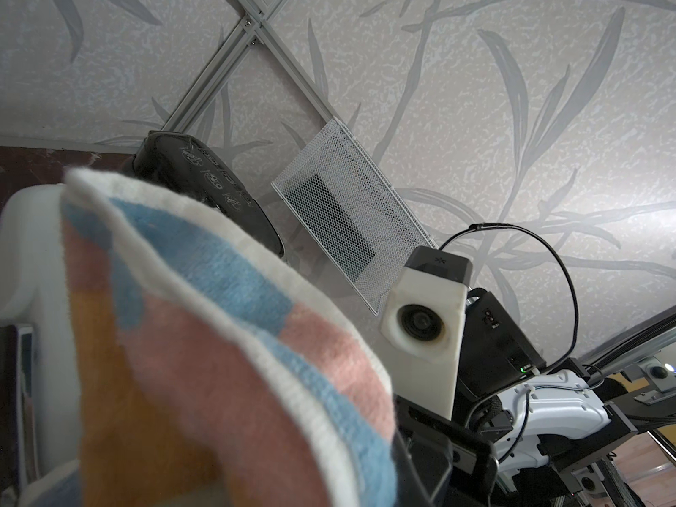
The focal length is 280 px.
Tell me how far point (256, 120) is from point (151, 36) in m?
0.23

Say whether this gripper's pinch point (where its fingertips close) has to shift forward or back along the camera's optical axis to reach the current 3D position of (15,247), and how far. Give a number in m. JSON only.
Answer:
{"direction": "forward", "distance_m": 0.053}

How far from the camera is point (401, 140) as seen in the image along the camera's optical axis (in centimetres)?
62.5

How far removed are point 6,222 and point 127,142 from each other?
0.60m

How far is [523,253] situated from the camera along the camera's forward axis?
0.63 metres

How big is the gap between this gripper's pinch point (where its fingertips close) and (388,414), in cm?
3.7

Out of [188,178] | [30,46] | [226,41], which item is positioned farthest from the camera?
[226,41]

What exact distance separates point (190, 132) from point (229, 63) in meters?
0.19

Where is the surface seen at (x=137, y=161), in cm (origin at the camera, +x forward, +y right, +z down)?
(31.2, -21.8, -9.4)

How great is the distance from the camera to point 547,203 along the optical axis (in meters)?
0.60

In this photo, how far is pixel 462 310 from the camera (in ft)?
0.40

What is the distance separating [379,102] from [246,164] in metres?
0.34

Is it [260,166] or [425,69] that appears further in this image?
[260,166]

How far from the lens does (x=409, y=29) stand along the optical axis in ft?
1.88

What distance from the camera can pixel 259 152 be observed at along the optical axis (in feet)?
2.27

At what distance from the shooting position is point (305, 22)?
60.3 cm

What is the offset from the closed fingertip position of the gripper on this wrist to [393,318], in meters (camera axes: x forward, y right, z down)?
(0.037, 0.025, -0.022)

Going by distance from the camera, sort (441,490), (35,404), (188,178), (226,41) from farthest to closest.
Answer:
(226,41) → (188,178) → (35,404) → (441,490)

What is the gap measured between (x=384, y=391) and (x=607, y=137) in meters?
0.76

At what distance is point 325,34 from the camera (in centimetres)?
60.2

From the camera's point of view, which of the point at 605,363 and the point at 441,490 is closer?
the point at 441,490

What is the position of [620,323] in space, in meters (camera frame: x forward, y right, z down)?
(0.629, 0.637, 0.147)

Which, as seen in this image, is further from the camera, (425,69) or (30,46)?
(425,69)

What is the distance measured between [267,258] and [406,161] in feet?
2.03

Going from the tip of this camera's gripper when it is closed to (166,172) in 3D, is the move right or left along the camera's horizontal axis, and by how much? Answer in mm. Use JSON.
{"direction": "left", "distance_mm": 181}

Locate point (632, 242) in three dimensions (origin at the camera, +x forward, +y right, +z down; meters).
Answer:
(0.587, 0.621, -0.022)

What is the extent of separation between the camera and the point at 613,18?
0.51m
